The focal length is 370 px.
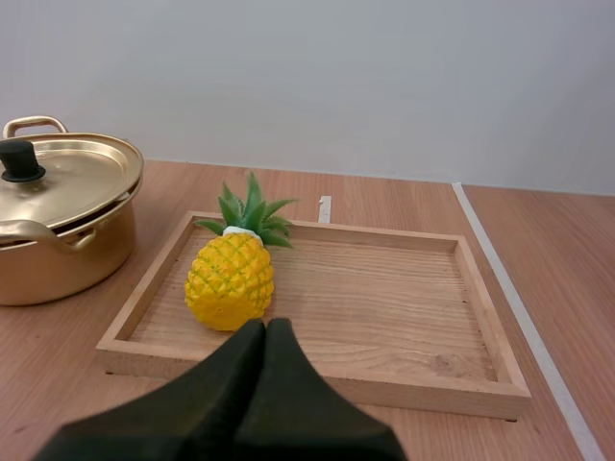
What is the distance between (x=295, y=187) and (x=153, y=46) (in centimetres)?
22.2

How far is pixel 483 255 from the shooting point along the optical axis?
0.36m

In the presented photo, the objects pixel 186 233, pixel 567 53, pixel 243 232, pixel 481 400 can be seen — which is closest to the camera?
pixel 481 400

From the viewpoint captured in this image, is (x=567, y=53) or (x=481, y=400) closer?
(x=481, y=400)

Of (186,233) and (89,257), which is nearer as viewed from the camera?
(89,257)

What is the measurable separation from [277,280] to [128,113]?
313 mm

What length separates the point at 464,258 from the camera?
1.034 ft

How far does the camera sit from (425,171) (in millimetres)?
471

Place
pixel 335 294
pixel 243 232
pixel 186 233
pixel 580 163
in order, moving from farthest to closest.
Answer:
1. pixel 580 163
2. pixel 186 233
3. pixel 335 294
4. pixel 243 232

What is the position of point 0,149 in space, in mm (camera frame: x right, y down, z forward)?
(-224, -62, 268)

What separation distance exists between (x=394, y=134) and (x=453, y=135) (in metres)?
0.07

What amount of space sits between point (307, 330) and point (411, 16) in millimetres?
325

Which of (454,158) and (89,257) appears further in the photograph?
(454,158)

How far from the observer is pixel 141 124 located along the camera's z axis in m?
0.46

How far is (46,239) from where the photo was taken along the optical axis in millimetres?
228

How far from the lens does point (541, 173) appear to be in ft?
1.51

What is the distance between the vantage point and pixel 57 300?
28.8 cm

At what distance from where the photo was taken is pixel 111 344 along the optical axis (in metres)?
0.23

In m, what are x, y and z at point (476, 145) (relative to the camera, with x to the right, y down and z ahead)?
(0.200, -0.107, 0.446)

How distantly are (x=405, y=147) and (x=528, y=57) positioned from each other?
15.4cm

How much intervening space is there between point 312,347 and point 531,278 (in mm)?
219

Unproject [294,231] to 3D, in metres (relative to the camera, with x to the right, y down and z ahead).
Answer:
(-0.014, -0.002, 0.348)

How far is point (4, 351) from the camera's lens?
24.9 cm
